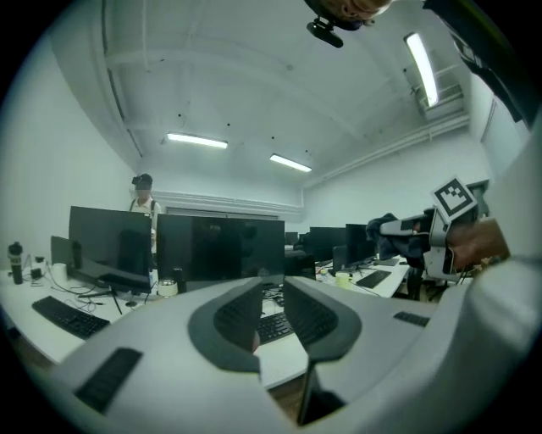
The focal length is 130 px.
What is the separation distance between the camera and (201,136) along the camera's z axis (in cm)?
200.3

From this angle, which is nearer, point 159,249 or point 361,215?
point 159,249

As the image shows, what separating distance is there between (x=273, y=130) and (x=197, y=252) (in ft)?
9.765

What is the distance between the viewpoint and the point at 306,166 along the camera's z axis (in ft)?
10.067

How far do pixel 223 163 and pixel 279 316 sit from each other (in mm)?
3806

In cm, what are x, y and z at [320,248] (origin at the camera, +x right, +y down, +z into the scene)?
(50.7, 34.2, 125.2)

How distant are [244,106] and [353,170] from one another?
3.062m

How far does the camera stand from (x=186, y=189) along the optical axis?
9.724 feet

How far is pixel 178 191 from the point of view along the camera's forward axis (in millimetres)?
2847

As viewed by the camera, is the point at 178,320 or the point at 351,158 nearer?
the point at 178,320

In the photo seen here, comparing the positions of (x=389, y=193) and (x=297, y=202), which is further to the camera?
(x=297, y=202)

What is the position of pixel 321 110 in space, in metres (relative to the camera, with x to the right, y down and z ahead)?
(0.971, -2.059, 1.980)

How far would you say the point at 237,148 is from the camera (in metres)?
3.040

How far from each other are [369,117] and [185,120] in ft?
12.892

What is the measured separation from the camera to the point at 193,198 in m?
3.043

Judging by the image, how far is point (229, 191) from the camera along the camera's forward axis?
3489mm

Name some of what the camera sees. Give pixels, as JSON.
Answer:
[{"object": "person", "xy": [141, 199]}]

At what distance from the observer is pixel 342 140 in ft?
8.943
